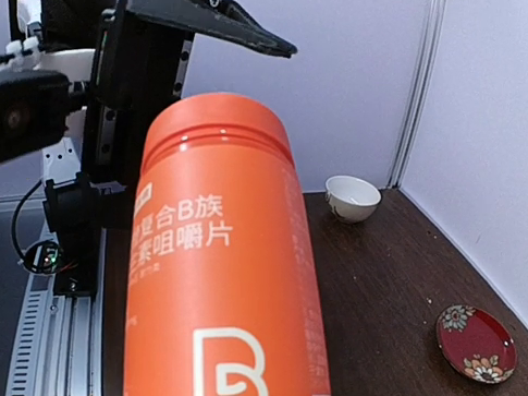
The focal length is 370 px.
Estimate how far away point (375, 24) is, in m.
0.676
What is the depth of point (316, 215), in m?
0.747
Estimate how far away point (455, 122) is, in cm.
68.9
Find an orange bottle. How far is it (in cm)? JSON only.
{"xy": [229, 393], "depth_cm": 6.4}
